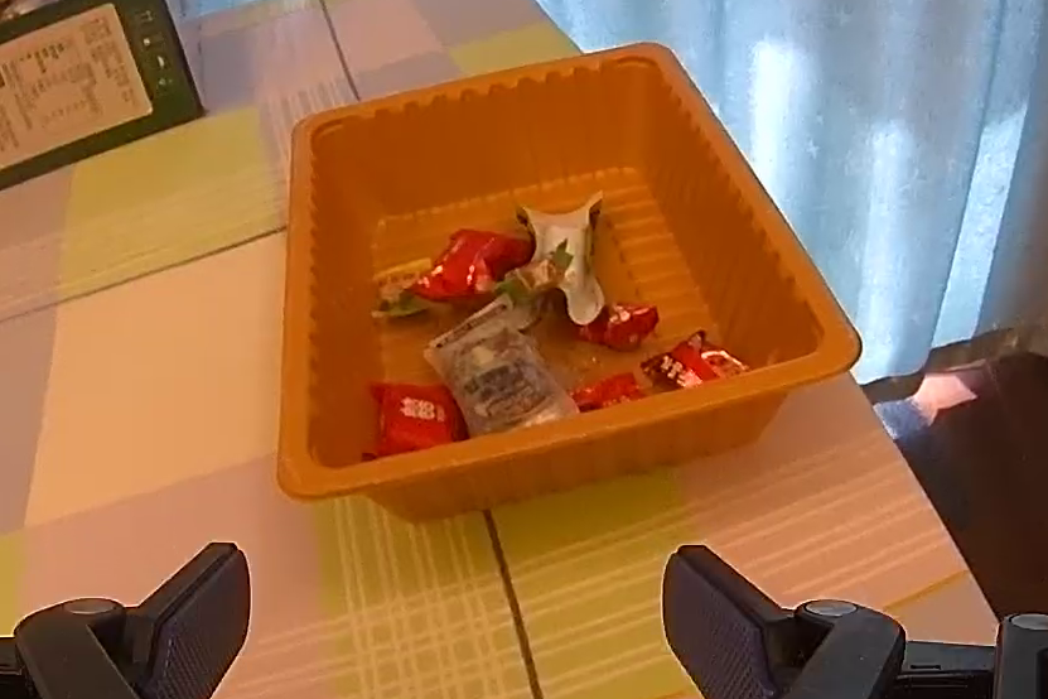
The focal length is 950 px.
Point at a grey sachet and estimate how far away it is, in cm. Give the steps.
Position in the image: (498, 371)
Edge pixels: (452, 394), (540, 353)
Span in the image = √((540 − 452)² + (394 − 353)²) = 97 px
True span ≈ 4.1 cm
Depth = focal length × true span ÷ span in the image = 950 × 4.1 ÷ 97 = 40.2 cm
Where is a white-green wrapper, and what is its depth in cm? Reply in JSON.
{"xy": [569, 247], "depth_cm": 46.2}
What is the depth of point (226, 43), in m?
0.790
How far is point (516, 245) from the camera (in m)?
0.471
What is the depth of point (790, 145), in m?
1.070
